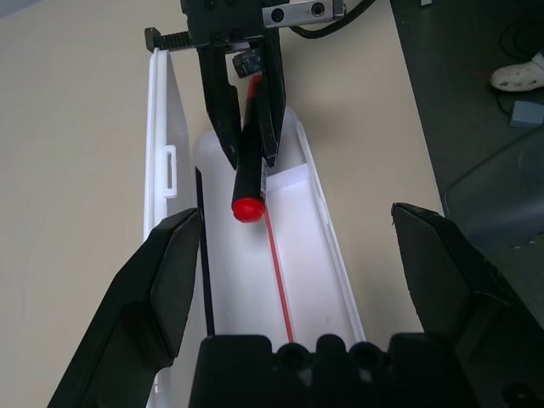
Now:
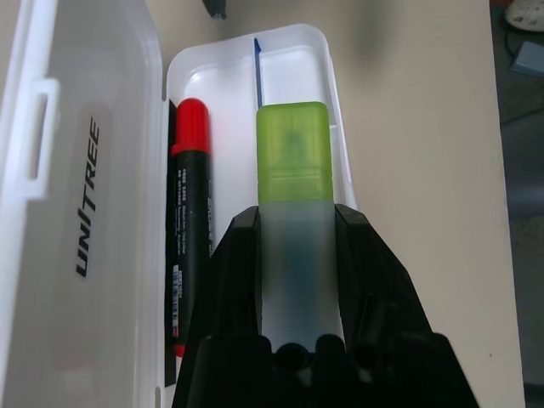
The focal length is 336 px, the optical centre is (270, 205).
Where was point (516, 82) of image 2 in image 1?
[517, 135]
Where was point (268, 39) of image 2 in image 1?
hidden
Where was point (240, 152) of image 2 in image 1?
hidden
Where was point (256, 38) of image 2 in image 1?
hidden
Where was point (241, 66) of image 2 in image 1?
hidden
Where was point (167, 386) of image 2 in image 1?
hidden
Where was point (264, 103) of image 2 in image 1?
hidden
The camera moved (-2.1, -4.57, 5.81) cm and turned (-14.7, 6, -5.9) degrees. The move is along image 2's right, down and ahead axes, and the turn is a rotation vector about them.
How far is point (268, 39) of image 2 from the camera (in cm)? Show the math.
Same point in image 1: hidden, so can't triangulate
Depth by eye ≈ 18.2 cm
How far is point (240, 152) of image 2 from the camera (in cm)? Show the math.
Same point in image 1: hidden, so can't triangulate
Depth by eye ≈ 17.1 cm
